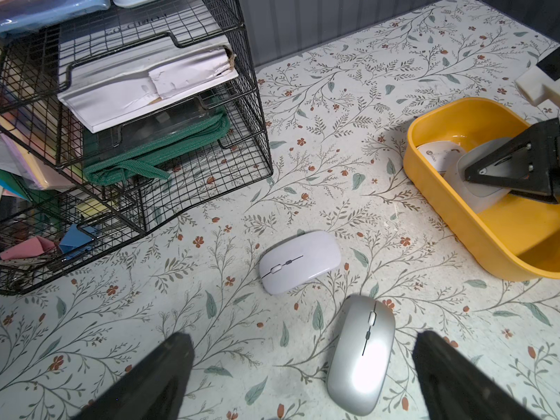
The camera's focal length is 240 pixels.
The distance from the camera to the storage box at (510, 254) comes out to 226 millimetres.
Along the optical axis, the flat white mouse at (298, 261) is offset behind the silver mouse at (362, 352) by 55 millimetres.
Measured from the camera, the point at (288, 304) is 305 millimetres away.
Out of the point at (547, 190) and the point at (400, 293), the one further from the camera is the point at (400, 293).
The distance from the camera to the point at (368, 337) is 252 millimetres.
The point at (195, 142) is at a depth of 316 millimetres.
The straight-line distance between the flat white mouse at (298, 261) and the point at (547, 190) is 262 millimetres.
